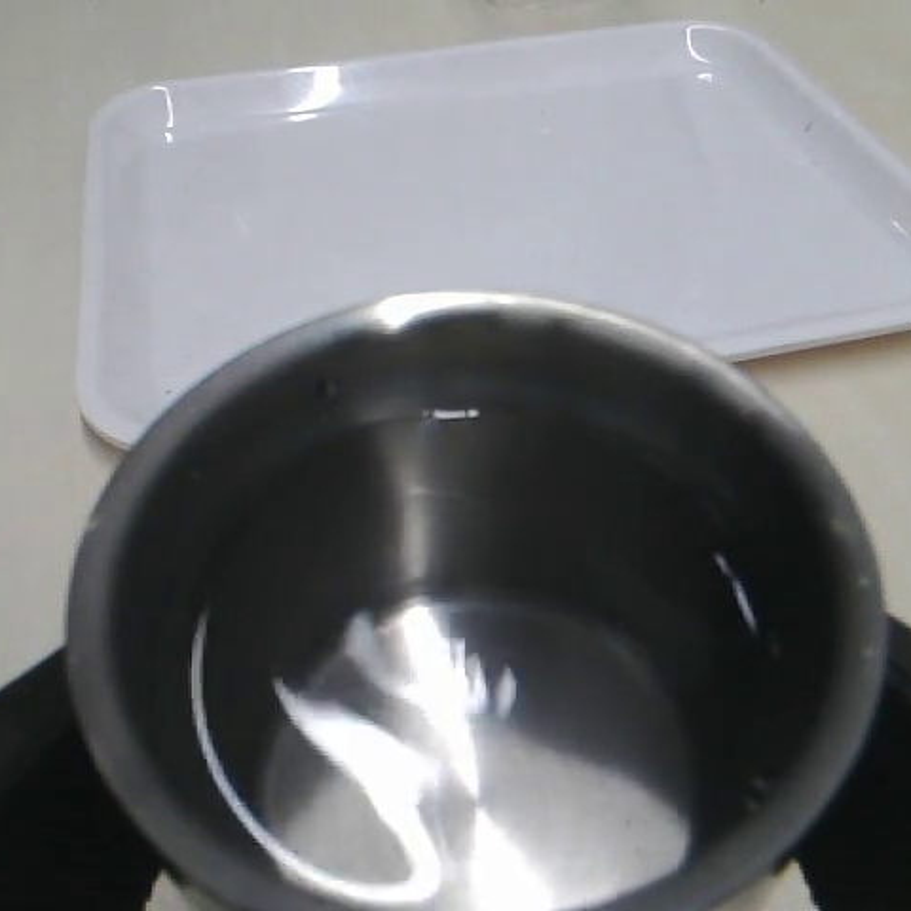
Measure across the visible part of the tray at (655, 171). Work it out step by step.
Real span ≈ 26.5 cm
Opposite edges: (84, 272), (894, 158)
Apparent span = √((894 − 84)² + (272 − 158)²) = 818 px
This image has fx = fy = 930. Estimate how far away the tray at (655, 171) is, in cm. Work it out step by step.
Depth = focal length × real span ÷ apparent span = 930 × 26.5 ÷ 818 = 30.1 cm
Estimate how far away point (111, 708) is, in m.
0.08
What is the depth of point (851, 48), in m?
0.41
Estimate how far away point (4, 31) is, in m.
0.42
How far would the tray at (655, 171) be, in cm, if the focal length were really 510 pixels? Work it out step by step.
Depth = focal length × real span ÷ apparent span = 510 × 26.5 ÷ 818 = 16.5 cm
